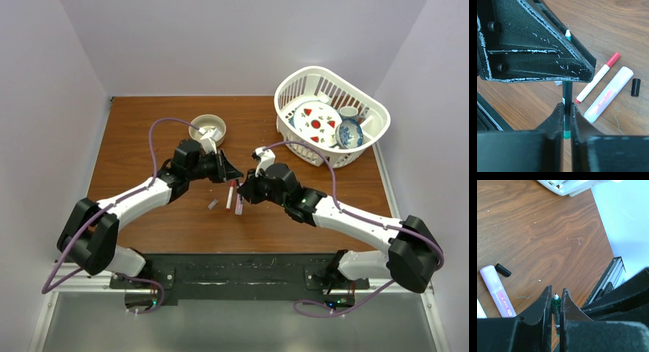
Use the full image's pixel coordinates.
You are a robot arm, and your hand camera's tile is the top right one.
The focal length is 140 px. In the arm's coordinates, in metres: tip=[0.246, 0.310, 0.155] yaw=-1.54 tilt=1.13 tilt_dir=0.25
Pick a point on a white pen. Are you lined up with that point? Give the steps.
White pen: at (597, 78)
Where the gripper would land if it went straight down: (596, 112)
Offset right in the image ≈ 0.004 m
Offset up in the image ≈ 0.065 m
Image right, in the arm's axes = (cos(yaw), sin(yaw)) = (cos(-1.54), sin(-1.54)) = (0.031, -1.000)
Image up, in the arm's axes = (-sin(yaw), cos(yaw)) = (1.000, 0.031)
Move = offset right × image right + offset up × image up = 0.004 × (0.031, -1.000) + 0.065 × (1.000, 0.031) = (0.065, -0.002) m
Target = tip + move = (0.246, 0.310) + (0.065, -0.002) = (0.311, 0.308) m
Length of the move = √(0.065² + (-0.002)²) = 0.065 m
Lined up (within 0.02 m)? 0.065 ≥ 0.02, so no
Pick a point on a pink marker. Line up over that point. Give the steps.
Pink marker: at (609, 94)
Where the gripper would land if it went straight down: (596, 112)
Offset right in the image ≈ 0.025 m
Offset up in the image ≈ 0.031 m
Image right, in the arm's axes = (cos(yaw), sin(yaw)) = (cos(-1.54), sin(-1.54)) = (0.031, -1.000)
Image up, in the arm's axes = (-sin(yaw), cos(yaw)) = (1.000, 0.031)
Move = offset right × image right + offset up × image up = 0.025 × (0.031, -1.000) + 0.031 × (1.000, 0.031) = (0.032, -0.024) m
Target = tip + move = (0.246, 0.310) + (0.032, -0.024) = (0.278, 0.286) m
Length of the move = √(0.032² + (-0.024)²) = 0.040 m
Lined up before the move (within 0.02 m)? 0.040 ≥ 0.02, so no
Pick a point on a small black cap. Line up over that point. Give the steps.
Small black cap: at (635, 87)
Where the gripper would land if it went straight down: (596, 112)
Offset right in the image ≈ 0.068 m
Offset up in the image ≈ 0.041 m
Image right, in the arm's axes = (cos(yaw), sin(yaw)) = (cos(-1.54), sin(-1.54)) = (0.031, -1.000)
Image up, in the arm's axes = (-sin(yaw), cos(yaw)) = (1.000, 0.031)
Move = offset right × image right + offset up × image up = 0.068 × (0.031, -1.000) + 0.041 × (1.000, 0.031) = (0.043, -0.067) m
Target = tip + move = (0.246, 0.310) + (0.043, -0.067) = (0.289, 0.243) m
Length of the move = √(0.043² + (-0.067)²) = 0.080 m
Lined up before the move (within 0.02 m)? 0.080 ≥ 0.02, so no
